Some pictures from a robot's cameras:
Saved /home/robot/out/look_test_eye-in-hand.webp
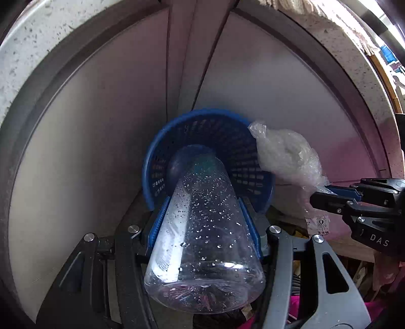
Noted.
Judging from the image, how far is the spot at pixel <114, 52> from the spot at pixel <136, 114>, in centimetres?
13.4 centimetres.
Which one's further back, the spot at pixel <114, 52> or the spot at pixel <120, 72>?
The spot at pixel <120, 72>.
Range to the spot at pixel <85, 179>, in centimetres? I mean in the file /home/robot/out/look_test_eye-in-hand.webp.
17.5 centimetres.
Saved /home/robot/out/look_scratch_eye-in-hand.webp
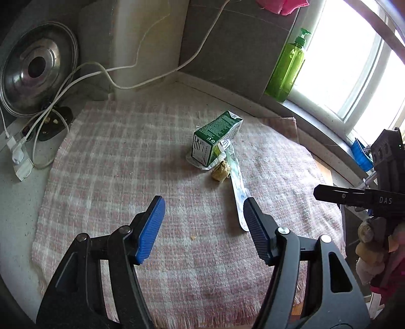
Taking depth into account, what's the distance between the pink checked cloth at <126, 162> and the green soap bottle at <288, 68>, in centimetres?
55.6 centimetres.
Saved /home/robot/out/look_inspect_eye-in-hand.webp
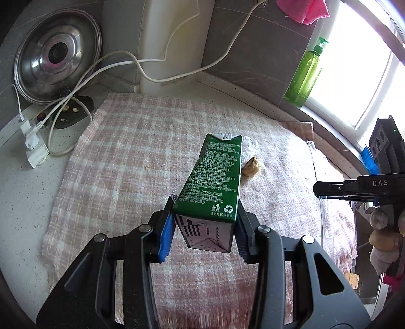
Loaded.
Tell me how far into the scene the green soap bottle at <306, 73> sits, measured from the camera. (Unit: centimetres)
40.2 centimetres.
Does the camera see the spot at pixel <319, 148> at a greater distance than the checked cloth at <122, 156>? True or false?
True.
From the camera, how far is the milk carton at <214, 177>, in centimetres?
10.9 centimetres.
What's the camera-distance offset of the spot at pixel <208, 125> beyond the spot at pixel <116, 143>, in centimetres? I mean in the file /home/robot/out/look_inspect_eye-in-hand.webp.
10.5 centimetres.
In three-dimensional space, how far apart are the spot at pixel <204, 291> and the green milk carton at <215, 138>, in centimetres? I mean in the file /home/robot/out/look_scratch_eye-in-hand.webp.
23.4 centimetres.
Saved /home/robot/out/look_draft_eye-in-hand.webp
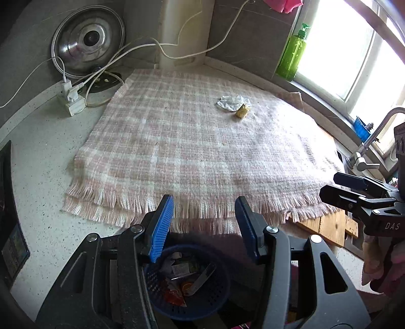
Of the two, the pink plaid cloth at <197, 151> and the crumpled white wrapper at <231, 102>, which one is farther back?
The crumpled white wrapper.
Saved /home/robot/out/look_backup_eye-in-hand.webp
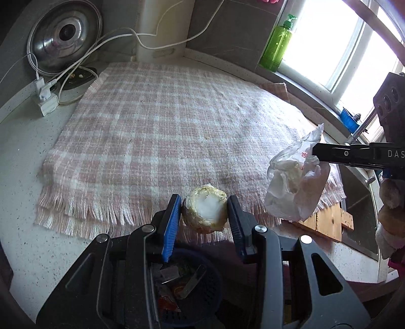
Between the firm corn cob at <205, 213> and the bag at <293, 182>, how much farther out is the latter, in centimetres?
2.7 centimetres.
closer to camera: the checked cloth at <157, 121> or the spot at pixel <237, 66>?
The checked cloth at <157, 121>.
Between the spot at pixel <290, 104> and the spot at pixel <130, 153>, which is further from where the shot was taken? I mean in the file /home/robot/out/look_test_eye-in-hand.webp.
The spot at pixel <130, 153>.
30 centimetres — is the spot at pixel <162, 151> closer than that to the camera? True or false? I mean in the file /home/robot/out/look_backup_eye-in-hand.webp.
True.
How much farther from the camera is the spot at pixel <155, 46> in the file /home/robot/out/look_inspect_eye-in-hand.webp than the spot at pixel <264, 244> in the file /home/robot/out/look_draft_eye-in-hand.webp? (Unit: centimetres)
23.4 centimetres.
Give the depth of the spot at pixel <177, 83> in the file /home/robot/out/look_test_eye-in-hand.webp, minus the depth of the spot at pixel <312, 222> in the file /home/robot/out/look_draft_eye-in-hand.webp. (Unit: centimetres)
8.8 centimetres.
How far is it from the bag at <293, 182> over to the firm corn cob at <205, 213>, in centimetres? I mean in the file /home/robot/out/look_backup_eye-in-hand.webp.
9.0 centimetres.
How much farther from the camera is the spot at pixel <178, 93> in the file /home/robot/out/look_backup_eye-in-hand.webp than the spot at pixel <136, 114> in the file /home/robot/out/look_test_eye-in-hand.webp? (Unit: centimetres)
12.4 centimetres.
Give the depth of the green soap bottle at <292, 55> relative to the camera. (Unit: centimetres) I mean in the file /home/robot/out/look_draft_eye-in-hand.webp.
47.0 centimetres.
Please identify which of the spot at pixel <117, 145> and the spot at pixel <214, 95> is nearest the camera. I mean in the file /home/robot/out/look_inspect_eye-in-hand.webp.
The spot at pixel <117, 145>.
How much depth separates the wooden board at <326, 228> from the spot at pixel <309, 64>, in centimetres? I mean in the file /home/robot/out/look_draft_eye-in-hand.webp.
29.9 centimetres.
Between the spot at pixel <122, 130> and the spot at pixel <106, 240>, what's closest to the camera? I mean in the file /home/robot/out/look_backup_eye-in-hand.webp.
The spot at pixel <106, 240>.
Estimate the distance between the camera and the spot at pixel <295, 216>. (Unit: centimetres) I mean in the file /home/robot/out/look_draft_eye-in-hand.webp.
21.9 centimetres.
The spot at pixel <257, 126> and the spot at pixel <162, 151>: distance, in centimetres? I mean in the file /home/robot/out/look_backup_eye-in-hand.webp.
21.0 centimetres.
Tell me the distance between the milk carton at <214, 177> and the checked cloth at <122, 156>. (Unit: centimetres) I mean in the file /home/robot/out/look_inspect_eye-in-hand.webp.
20.6 centimetres.
